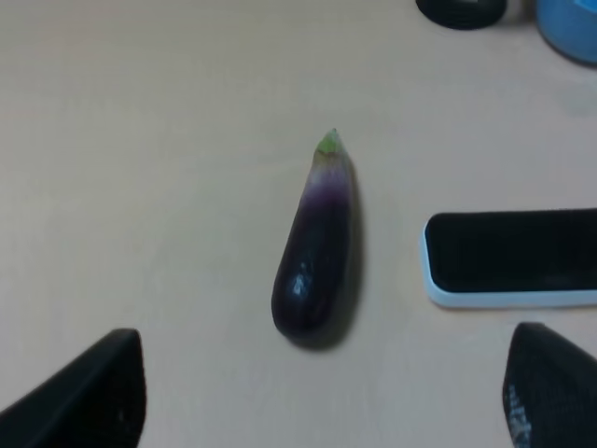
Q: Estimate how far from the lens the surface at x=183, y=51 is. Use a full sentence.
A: As far as I can tell, the surface at x=183, y=51 is 0.483m from the camera.
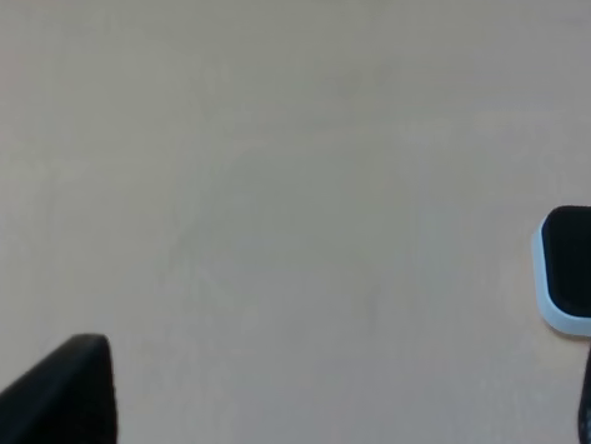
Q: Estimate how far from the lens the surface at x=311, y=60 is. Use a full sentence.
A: As far as I can tell, the surface at x=311, y=60 is 0.444m from the camera.
